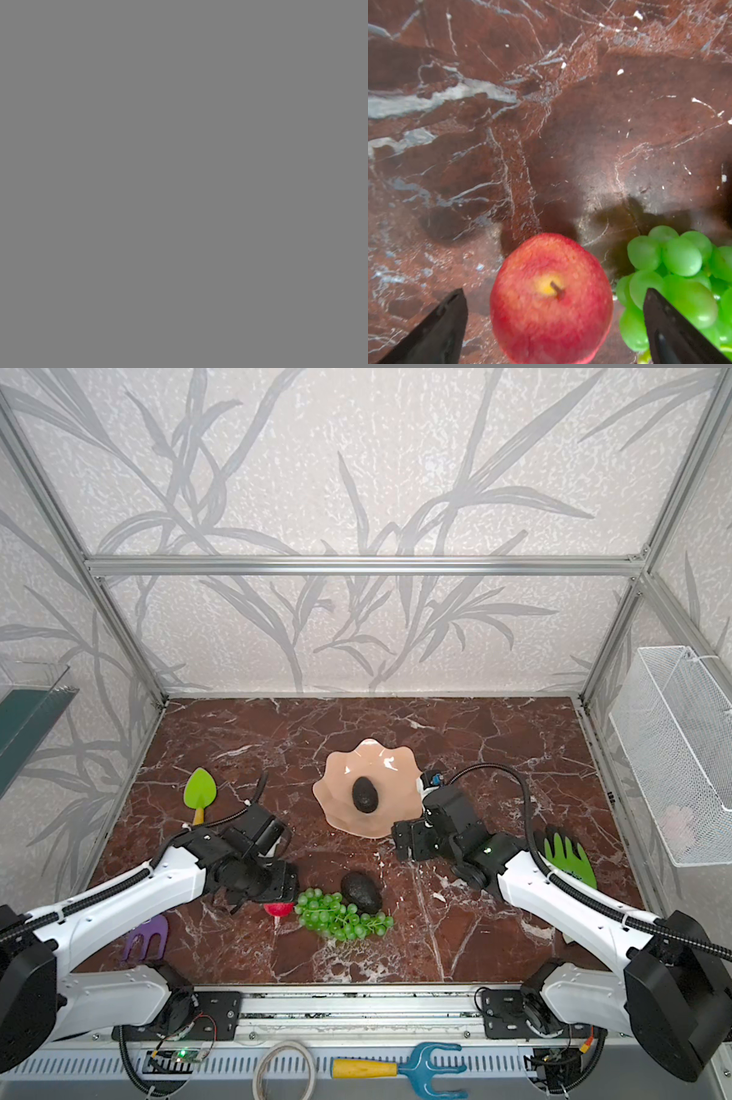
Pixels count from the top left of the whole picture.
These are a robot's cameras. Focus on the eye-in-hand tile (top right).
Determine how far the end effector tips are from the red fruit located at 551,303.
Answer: It measures 0.006 meters.
